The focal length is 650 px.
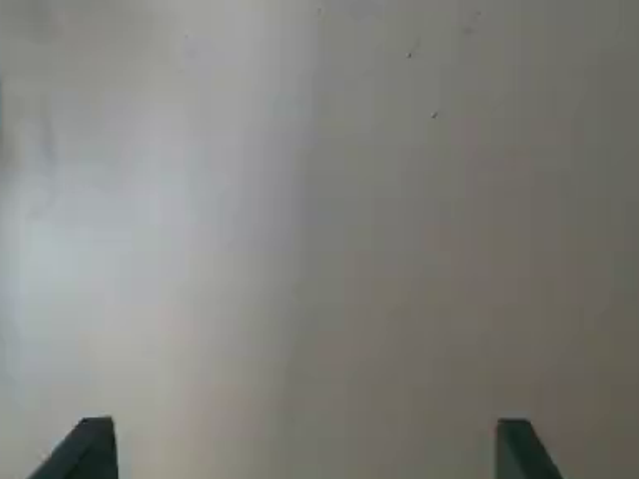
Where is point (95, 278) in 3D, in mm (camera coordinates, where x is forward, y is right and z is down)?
(617, -210, 36)

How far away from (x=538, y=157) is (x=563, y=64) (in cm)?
8.2

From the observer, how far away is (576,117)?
1.775 feet

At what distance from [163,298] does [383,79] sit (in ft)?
0.946

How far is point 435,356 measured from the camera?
2.015 ft

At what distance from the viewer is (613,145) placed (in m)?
0.545

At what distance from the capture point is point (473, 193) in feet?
1.860

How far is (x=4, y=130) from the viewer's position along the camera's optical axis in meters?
0.582

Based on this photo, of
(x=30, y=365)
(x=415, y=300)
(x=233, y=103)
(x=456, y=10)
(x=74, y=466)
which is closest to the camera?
(x=74, y=466)

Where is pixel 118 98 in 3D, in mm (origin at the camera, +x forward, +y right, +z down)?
(566, -176, -124)

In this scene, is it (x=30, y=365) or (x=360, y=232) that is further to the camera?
(x=30, y=365)

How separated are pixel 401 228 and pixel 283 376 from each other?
0.186 metres

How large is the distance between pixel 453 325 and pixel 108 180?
343 millimetres

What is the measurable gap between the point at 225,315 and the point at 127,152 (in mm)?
175

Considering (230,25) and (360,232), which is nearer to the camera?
(230,25)

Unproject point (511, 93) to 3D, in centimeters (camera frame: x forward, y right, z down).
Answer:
(54.0, 16.5, -12.5)

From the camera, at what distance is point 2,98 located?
0.573 metres

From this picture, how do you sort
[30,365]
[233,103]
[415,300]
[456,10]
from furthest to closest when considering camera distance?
[30,365] > [415,300] > [233,103] > [456,10]

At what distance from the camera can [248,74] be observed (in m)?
0.552

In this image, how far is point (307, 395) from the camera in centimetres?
63.6

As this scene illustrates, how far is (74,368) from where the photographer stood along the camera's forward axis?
0.646 m

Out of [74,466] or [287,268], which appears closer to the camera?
[74,466]

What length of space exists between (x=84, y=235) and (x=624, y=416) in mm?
541
